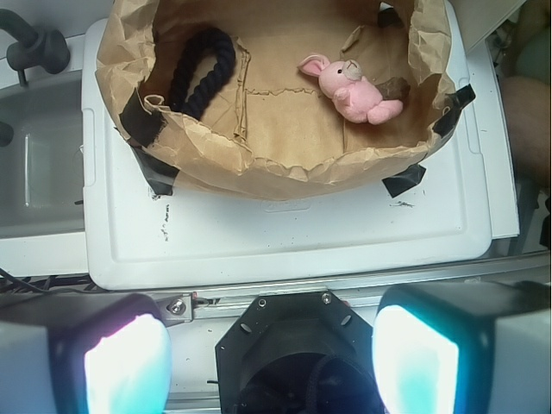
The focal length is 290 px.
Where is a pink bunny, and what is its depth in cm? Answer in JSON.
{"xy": [357, 99], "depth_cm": 24.6}
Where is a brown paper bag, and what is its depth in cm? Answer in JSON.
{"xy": [271, 140], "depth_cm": 28.3}
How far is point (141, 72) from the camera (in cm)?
18.6
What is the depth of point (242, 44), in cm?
28.2
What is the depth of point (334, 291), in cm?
26.9
